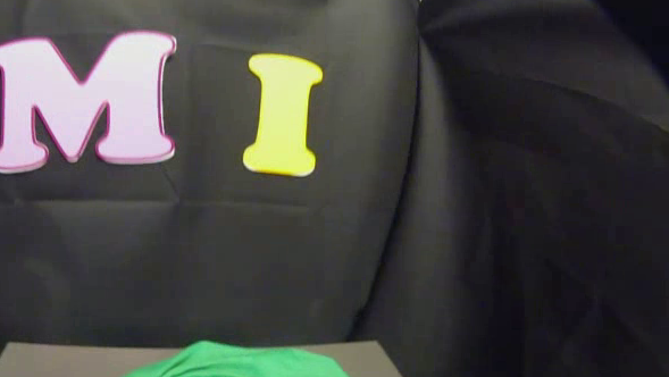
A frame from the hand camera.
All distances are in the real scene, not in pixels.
The distance of pixel (81, 114) from pixel (191, 215) is about 32.0 cm.
Comparing how far pixel (303, 38) and pixel (78, 114) are from the camera, the nearer is pixel (78, 114).
Pixel (191, 215) appears at a camera distance of 70.5 cm.
In camera coordinates, pixel (81, 114) has a depth of 56.3 cm.
The camera depth at pixel (453, 302) is 74.5 cm.
The actual distance between pixel (99, 217) and pixel (78, 114) is close to 23.8 cm.
Seen from the camera, pixel (175, 261) lies further off than pixel (99, 217) by about 9.5 cm.
